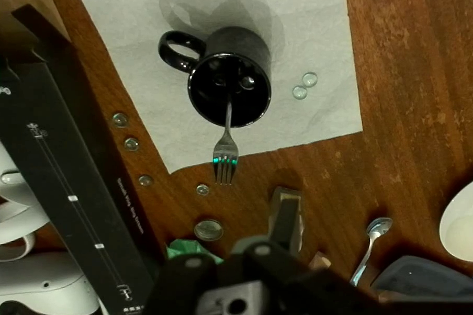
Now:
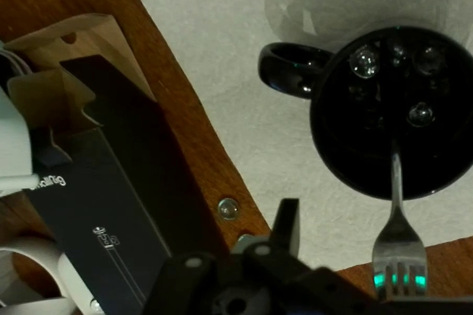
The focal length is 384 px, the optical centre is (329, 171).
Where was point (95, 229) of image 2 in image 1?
[29, 125]
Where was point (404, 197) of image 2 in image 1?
[231, 126]
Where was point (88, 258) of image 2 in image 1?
[20, 143]
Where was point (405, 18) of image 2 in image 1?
[244, 28]
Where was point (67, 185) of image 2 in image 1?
[11, 94]
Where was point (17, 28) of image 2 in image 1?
out of view
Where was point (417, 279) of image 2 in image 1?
[231, 161]
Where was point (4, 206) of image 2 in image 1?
out of view
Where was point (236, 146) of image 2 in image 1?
[130, 81]
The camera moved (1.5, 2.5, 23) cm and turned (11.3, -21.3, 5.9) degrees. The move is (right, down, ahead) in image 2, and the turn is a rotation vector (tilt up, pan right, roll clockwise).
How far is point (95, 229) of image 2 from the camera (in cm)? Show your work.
Match in image 1: (29, 125)
Lens distortion: small
Without the rotation = (29, 125) rotated by (-11.3, 21.3, -5.9) degrees = (214, 222)
Shift in x = 214 - 95 = 119 px
Pixels from centre = 214 - 329 = -115 px
Depth = (focal length · move right - pixels from centre · move ahead) / shift = (384 · 1.5 - (-115) · 23) / 119 = (576 - (-2645)) / 119 = 3221 / 119 = 27.1 cm
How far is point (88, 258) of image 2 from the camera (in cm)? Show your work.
Match in image 1: (20, 143)
Lens distortion: small
Without the rotation = (20, 143) rotated by (-11.3, 21.3, -5.9) degrees = (208, 238)
Shift in x = 208 - 88 = 120 px
Pixels from centre = 208 - 329 = -121 px
Depth = (focal length · move right - pixels from centre · move ahead) / shift = (384 · 1.5 - (-121) · 23) / 120 = (576 - (-2783)) / 120 = 3359 / 120 = 28.0 cm
